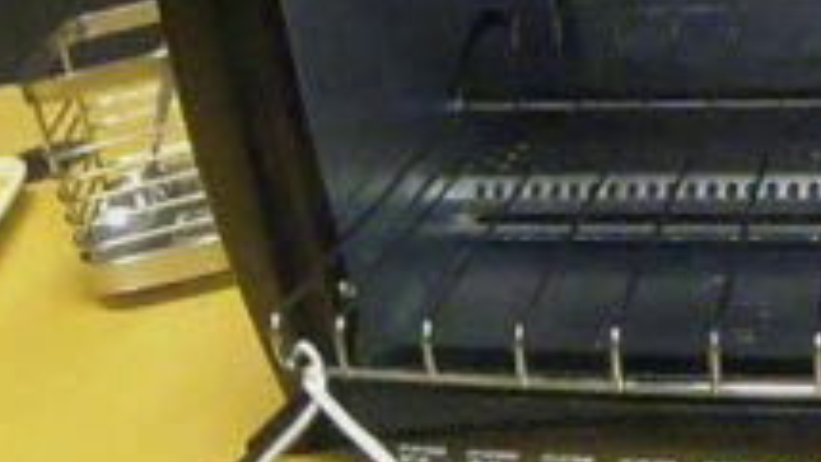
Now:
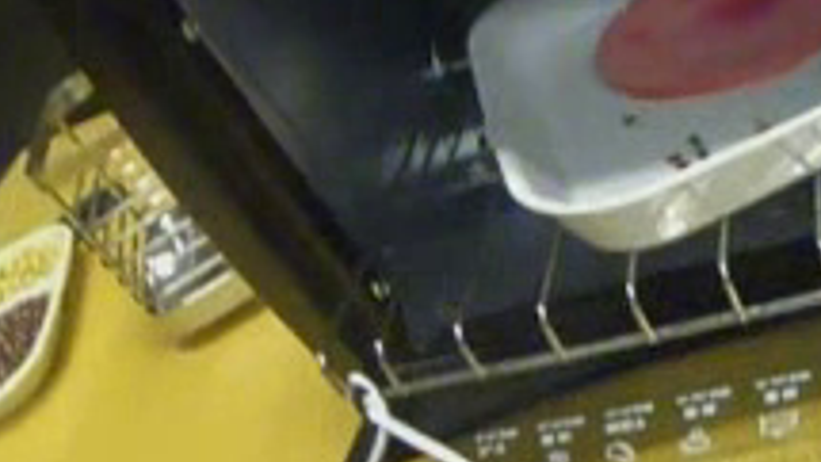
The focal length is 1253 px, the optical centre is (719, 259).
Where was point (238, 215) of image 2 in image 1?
[242, 164]
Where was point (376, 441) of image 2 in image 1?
[299, 418]
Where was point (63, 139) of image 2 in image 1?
[58, 79]
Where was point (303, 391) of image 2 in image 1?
[221, 368]
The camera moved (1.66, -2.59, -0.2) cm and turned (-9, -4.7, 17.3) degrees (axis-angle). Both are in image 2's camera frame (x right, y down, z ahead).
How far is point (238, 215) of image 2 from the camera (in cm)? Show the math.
Match in image 1: (242, 164)
Lens distortion: too large to triangulate
Depth by eye ~ 28.6 cm
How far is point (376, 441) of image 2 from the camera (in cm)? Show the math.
Match in image 1: (299, 418)
Lens distortion: too large to triangulate
Depth by eye ~ 28.8 cm
